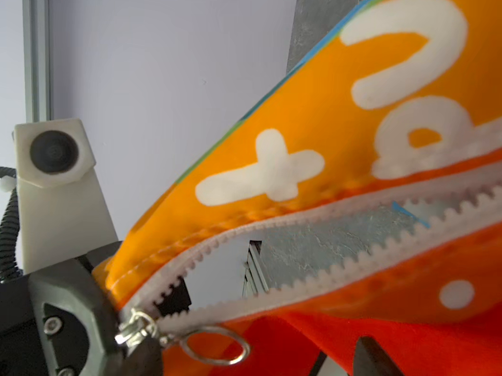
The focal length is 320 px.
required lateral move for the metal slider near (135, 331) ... left
